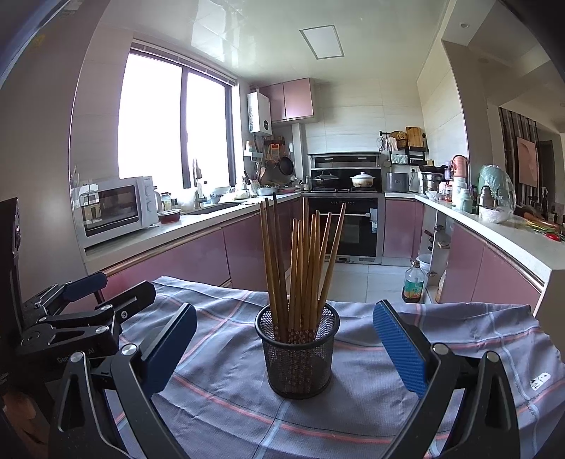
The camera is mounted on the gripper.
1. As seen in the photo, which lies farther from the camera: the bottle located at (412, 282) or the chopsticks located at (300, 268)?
The bottle.
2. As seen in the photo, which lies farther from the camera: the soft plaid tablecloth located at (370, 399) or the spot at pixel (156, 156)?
The spot at pixel (156, 156).
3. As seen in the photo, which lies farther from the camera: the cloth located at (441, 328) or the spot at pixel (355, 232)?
The spot at pixel (355, 232).
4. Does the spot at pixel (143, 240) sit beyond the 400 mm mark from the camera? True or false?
True.
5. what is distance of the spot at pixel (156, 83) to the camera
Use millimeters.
1121 mm.
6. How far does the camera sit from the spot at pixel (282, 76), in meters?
2.022 m.
